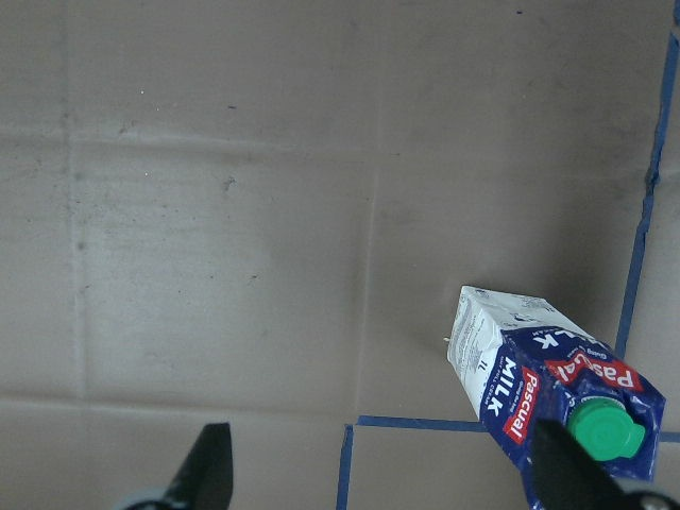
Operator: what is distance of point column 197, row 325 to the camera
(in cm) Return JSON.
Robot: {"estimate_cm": 43.3}
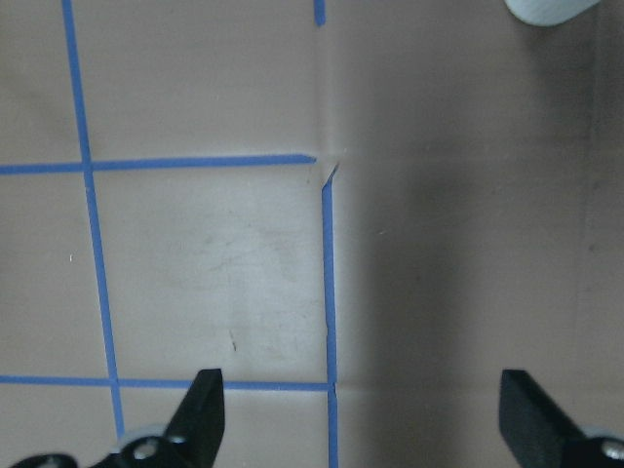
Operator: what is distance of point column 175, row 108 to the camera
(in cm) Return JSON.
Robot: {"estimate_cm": 42.5}
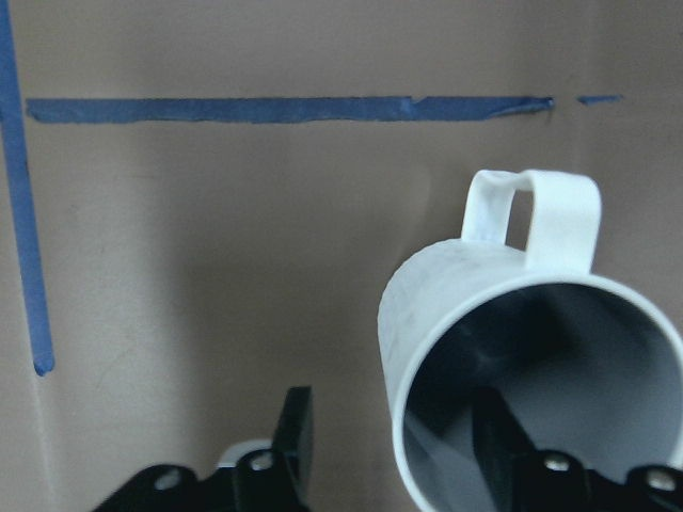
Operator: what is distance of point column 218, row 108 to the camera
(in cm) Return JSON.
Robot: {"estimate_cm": 22.0}
